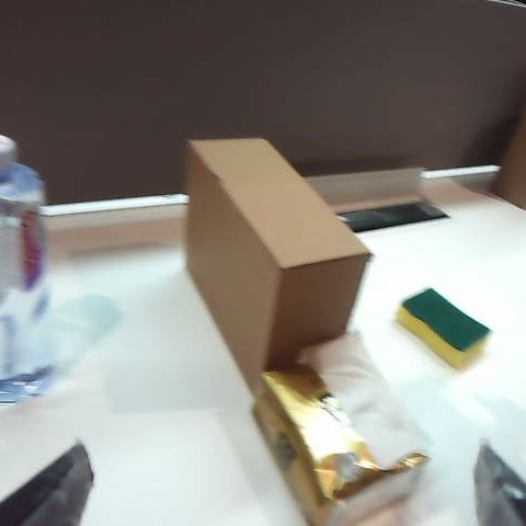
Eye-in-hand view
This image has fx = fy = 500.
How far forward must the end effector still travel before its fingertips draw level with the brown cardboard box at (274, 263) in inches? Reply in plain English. Measured along the approach axis, the fingertips are short of the brown cardboard box at (274, 263) by 11.2 inches.
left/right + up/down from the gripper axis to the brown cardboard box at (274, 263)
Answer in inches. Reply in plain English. To line the gripper up with the brown cardboard box at (274, 263) in its own frame, it should move 1.5 inches to the left and 4.5 inches down.
